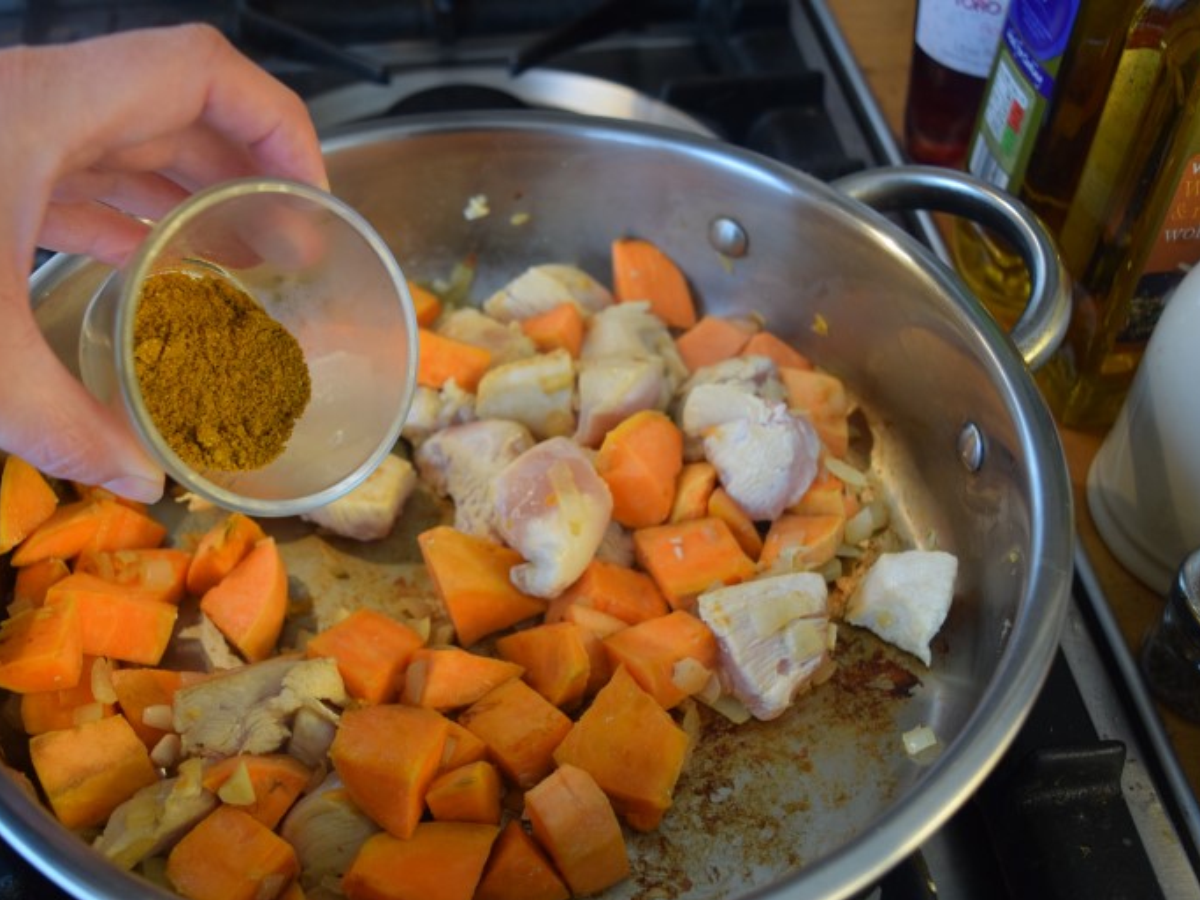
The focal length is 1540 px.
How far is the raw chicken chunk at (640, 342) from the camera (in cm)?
54.4
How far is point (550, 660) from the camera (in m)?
0.466
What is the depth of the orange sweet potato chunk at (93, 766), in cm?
43.6
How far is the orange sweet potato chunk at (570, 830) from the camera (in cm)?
41.9
